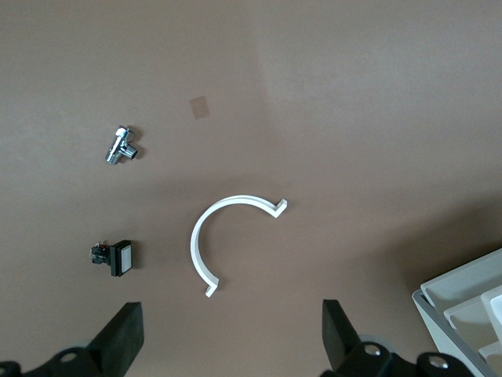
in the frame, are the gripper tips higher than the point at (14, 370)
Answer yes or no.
Yes.
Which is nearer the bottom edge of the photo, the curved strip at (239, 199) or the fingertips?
The fingertips.
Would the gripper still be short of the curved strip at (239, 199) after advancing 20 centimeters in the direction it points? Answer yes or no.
Yes.
